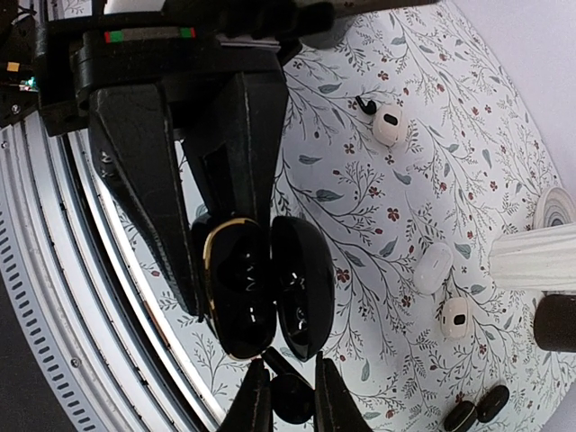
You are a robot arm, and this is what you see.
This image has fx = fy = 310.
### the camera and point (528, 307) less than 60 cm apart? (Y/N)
Y.

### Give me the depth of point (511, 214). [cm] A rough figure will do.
40 cm.

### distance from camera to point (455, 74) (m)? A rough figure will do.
0.43 m.

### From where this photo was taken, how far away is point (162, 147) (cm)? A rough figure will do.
8 cm.

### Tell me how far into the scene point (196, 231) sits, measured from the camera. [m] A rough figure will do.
0.10 m.

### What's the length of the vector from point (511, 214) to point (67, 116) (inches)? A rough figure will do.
21 in.

